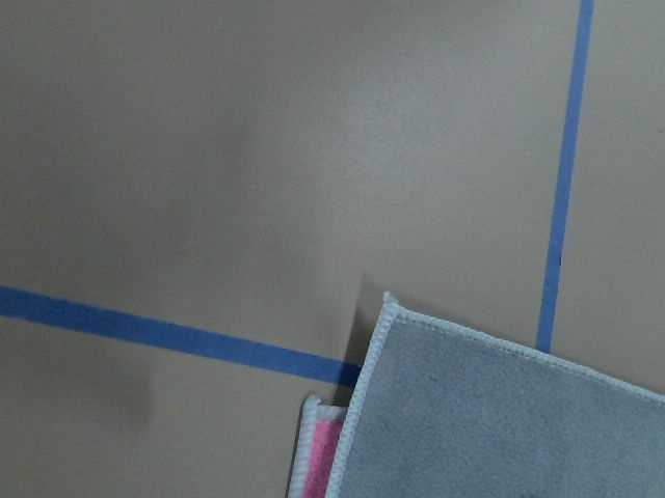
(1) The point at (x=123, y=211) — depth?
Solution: 7.3 inches or so.
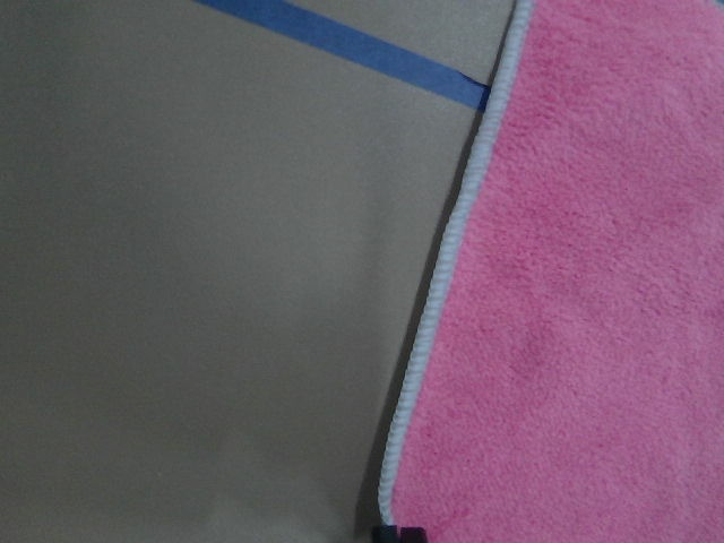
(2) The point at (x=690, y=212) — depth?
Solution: 7.8 inches or so.
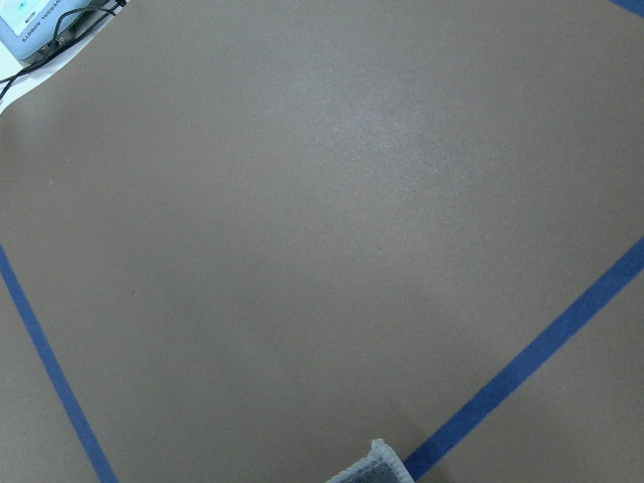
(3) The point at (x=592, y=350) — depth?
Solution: 8.4 inches or so.
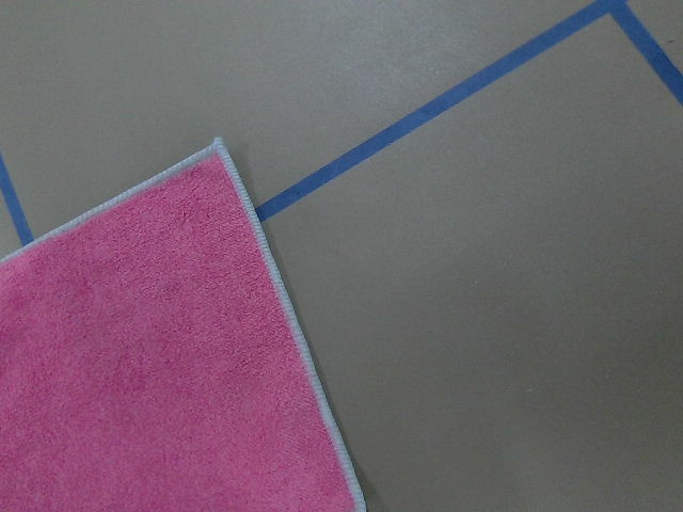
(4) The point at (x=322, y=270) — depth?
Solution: 11.8 inches or so.
